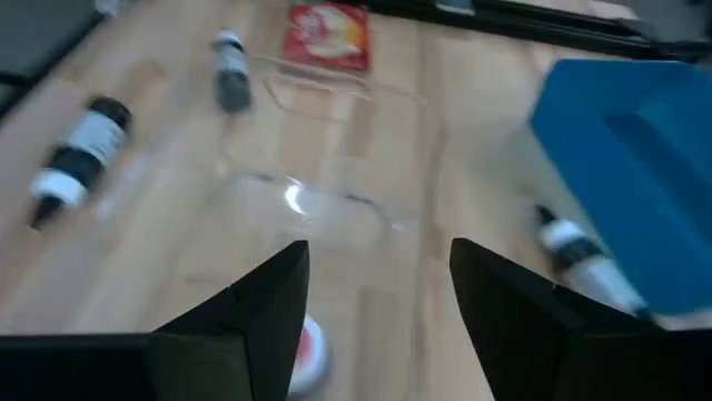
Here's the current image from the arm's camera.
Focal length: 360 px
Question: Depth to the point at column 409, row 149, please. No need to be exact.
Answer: 36cm.

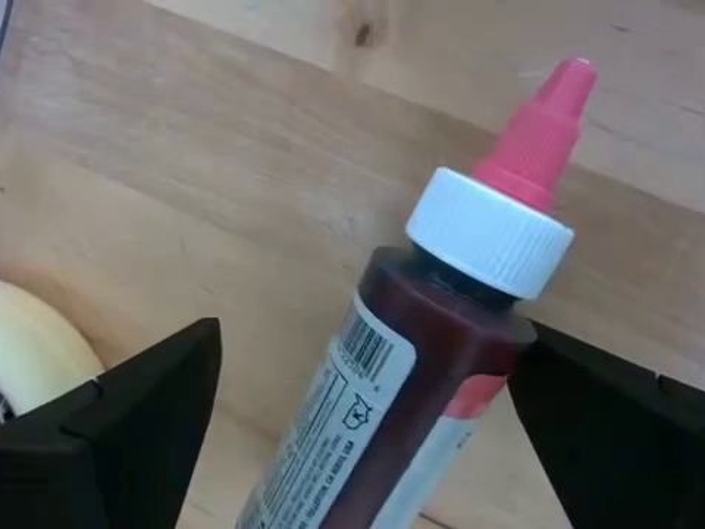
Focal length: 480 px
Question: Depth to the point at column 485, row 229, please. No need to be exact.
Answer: 8cm.

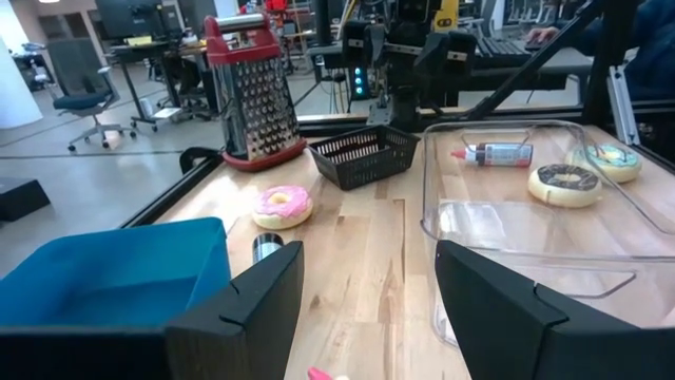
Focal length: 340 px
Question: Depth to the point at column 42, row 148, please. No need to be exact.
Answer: 395cm.

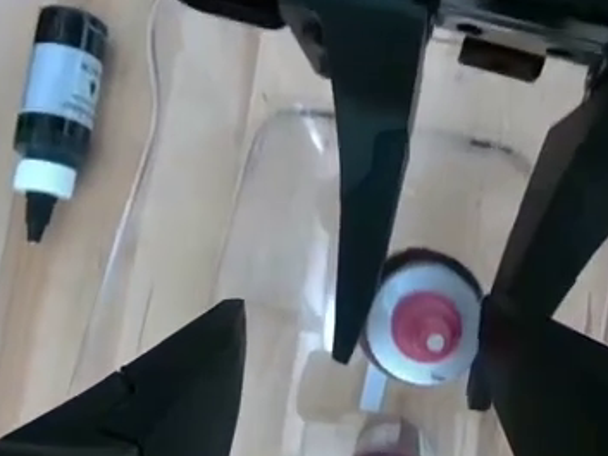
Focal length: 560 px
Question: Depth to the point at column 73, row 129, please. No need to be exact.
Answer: 28cm.

